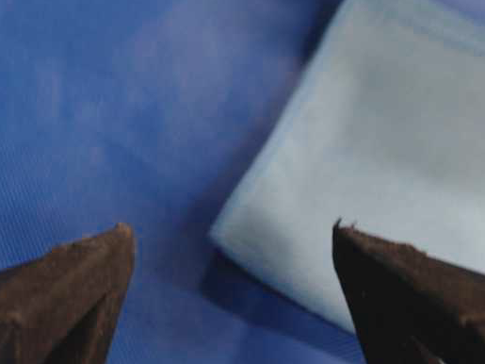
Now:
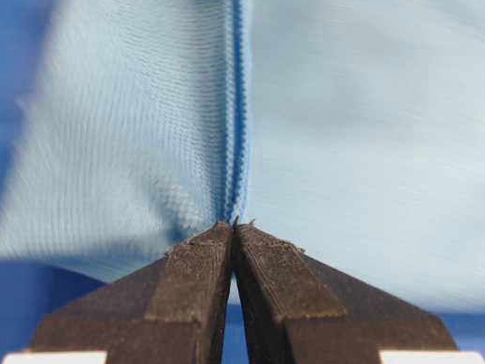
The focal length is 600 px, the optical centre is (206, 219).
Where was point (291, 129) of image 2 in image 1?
out of view
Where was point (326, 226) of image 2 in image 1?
out of view
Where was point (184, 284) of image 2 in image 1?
moved
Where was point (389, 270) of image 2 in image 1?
out of view
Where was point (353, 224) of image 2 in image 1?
out of view
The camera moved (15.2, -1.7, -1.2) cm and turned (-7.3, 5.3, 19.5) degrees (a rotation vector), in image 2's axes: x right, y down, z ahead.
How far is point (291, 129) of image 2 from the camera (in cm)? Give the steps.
Same point in image 1: out of view, so can't triangulate
Depth by eye ~ 20.7 cm
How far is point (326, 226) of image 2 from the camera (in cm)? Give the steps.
Same point in image 1: out of view, so can't triangulate
Depth by eye ~ 19.8 cm
